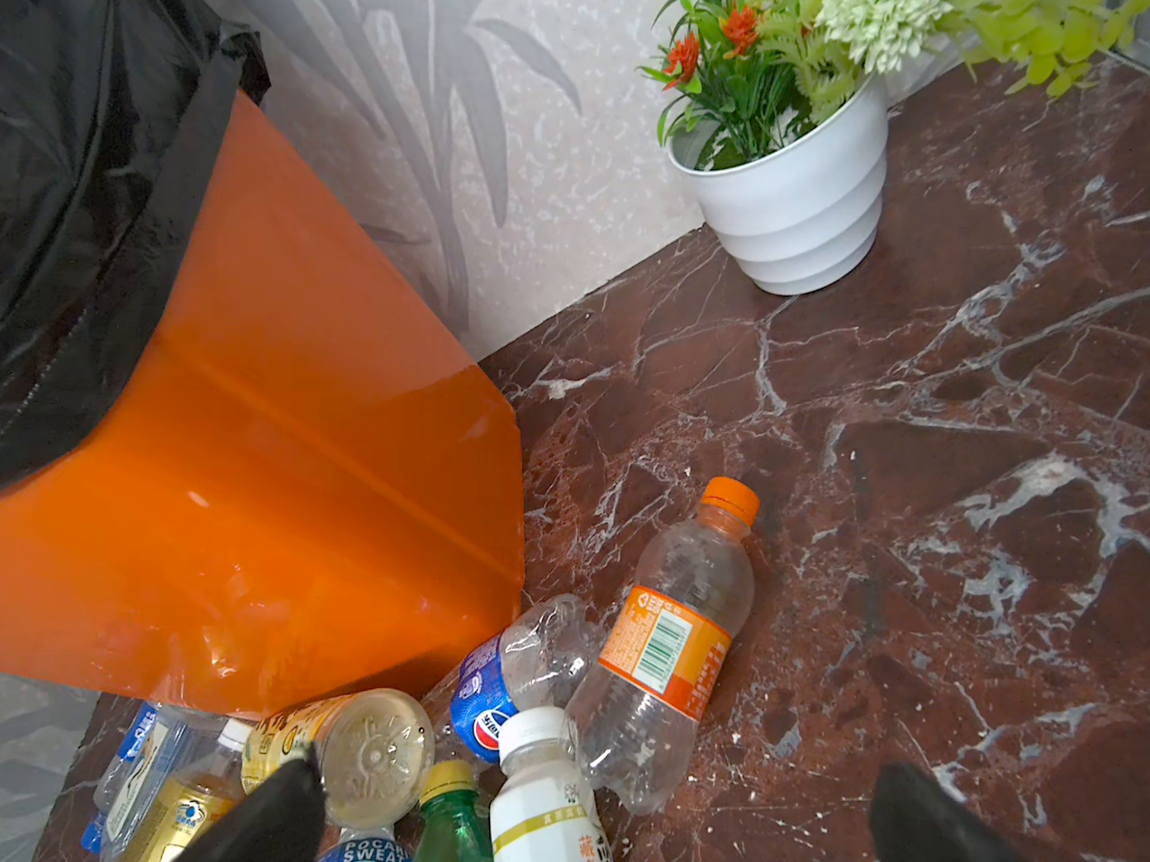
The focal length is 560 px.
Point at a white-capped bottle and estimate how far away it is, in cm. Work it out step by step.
Pixel: (552, 847)
Edges: (494, 848), (602, 828)
Apparent size = √((602 - 494)² + (848 - 828)²) = 110 px
True size ≈ 5.0 cm
Distance = focal length · true size / apparent size = 560 · 5.0 / 110 = 25.5 cm
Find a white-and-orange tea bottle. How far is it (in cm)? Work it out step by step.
Pixel: (639, 703)
Edges: (616, 620), (722, 661)
Apparent size = √((722 - 616)² + (661 - 620)²) = 114 px
True size ≈ 5.4 cm
Distance = focal length · true size / apparent size = 560 · 5.4 / 114 = 26.5 cm
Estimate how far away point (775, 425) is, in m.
0.36
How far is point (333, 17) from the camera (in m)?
0.41
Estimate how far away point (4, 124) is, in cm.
18.4
